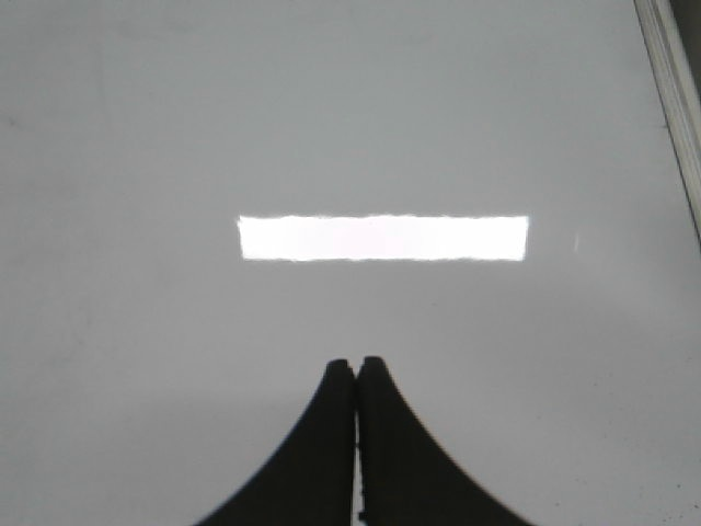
how far is the spot at pixel column 388, row 49 from the spot at pixel column 144, row 244 in real life
(A) 9 centimeters
(B) 16 centimeters
Answer: (B)
How far do you reckon the spot at pixel column 464, row 55 is from the spot at pixel column 130, row 410?
(A) 24 centimeters
(B) 90 centimeters
(C) 175 centimeters
(D) 46 centimeters
Answer: (A)
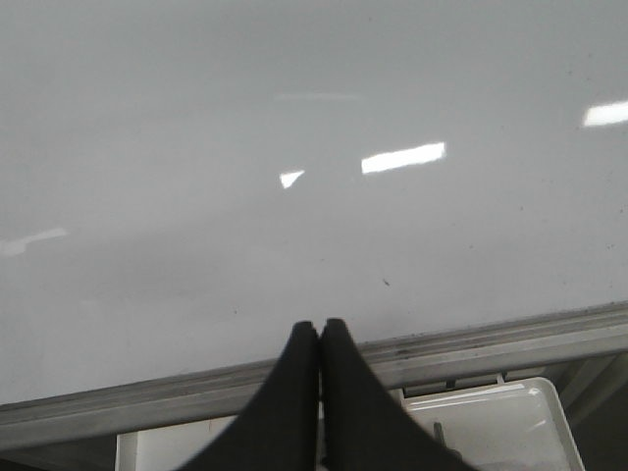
how far is the spot at pixel column 356, row 451 from the spot at pixel column 389, row 108 in real life
(A) 13 centimeters
(B) 25 centimeters
(C) 7 centimeters
Answer: (A)
How far do you reckon the spot at pixel column 411, row 292 is from the spot at pixel column 15, row 114?
(A) 40 centimeters
(B) 25 centimeters
(C) 63 centimeters
(D) 16 centimeters
Answer: (D)
